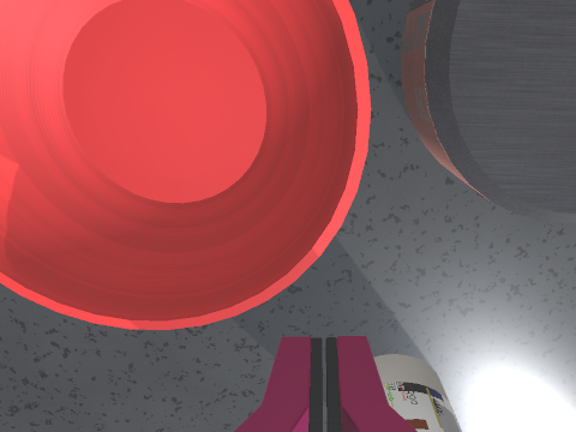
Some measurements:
Q: Is the can to the gripper's left or to its right?
A: Right
Q: Would a 2 cm advance of the TCP along its approach vector fall short of the bowl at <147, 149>?
A: Yes
Q: Can you see if the bowl is left of the fingertips?
A: Yes
Q: Forward gap along the gripper's axis between gripper tips and the can, in cm? No need to be exact.
A: About 2 cm
Q: How far do the fingertips need to slide left or right to match up with point <514, 328>, in cm? No need to be exact.
A: Right: 7 cm
Q: Is point <28, 41> less than 8 cm from the gripper's fingertips?
A: No
Q: Quick check: fingertips to point <514, 328>, along the approach axis, how far, in cm? No need to be exact.
A: About 5 cm
